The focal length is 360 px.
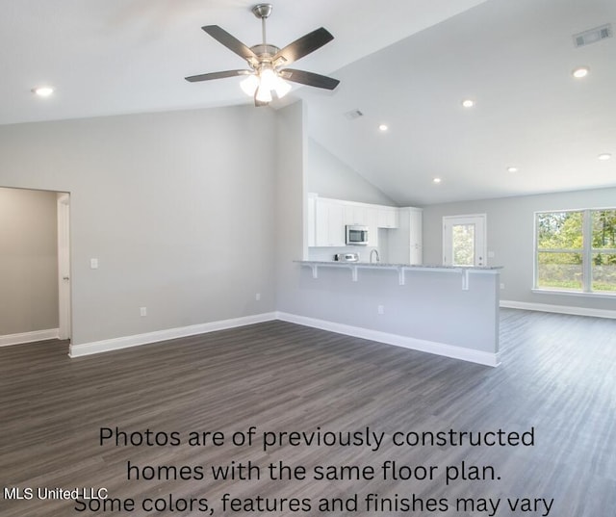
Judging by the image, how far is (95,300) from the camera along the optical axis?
15.2ft

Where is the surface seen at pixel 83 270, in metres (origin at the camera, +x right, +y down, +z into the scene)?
(-2.81, 0.14, 4.52)

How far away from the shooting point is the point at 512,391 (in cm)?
335

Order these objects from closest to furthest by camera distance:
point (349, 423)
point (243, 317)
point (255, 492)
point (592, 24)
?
point (255, 492) → point (349, 423) → point (592, 24) → point (243, 317)

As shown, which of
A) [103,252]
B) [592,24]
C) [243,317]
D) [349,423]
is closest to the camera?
[349,423]

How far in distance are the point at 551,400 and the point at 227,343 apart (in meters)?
3.75

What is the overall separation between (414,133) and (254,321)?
4207mm

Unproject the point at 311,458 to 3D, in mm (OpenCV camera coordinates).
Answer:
(22, 1284, 2320)

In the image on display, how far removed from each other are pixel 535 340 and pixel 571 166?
3.13m

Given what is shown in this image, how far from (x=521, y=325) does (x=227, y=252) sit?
16.5ft

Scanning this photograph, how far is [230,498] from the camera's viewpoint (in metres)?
1.96

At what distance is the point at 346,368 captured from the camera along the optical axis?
399cm

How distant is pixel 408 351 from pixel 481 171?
4.16 metres

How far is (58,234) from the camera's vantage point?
537 cm

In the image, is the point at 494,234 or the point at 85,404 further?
the point at 494,234

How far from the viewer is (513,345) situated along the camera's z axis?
192 inches

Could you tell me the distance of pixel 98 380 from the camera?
3.70 meters

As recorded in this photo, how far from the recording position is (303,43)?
2.40 metres

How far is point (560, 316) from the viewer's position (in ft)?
22.4

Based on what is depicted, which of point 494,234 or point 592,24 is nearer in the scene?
point 592,24

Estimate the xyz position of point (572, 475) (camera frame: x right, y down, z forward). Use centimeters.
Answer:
(156, 128, 213)

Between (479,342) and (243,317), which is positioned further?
(243,317)

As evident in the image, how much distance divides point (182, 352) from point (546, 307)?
7.02 m
